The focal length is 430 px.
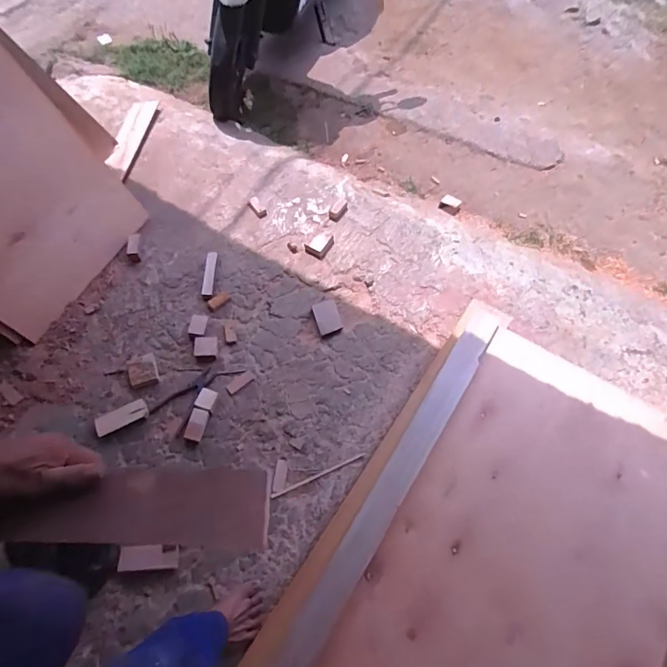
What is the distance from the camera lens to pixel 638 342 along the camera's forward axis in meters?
1.242

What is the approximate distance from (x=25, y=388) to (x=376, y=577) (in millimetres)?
1023

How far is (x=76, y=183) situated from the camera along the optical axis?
1.251 meters

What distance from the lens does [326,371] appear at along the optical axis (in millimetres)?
1227

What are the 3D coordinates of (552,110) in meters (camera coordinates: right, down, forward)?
(0.952, -0.970, 1.888)

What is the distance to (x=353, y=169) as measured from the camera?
172.2 centimetres

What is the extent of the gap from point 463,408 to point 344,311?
1.485 ft

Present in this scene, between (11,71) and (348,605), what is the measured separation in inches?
61.09

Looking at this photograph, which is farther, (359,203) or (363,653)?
(359,203)

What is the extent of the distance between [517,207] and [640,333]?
613 millimetres

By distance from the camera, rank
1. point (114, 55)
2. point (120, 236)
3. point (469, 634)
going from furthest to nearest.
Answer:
point (114, 55) > point (120, 236) > point (469, 634)

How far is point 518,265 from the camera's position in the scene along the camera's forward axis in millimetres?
1368

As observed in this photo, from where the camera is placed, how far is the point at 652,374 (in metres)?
1.202

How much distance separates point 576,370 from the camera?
1.137 m

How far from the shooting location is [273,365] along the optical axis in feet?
4.038

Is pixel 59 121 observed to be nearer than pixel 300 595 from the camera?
No

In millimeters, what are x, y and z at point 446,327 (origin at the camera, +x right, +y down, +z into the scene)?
(331, -17, 1276)

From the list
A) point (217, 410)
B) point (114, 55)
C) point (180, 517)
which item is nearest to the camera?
point (180, 517)

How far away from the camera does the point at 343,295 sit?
1.338 metres

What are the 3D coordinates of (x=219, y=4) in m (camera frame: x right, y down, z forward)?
(-0.366, -1.057, 1.394)

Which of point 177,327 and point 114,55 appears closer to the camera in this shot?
point 177,327

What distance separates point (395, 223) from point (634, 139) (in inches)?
47.52

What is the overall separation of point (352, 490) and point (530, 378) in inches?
21.26
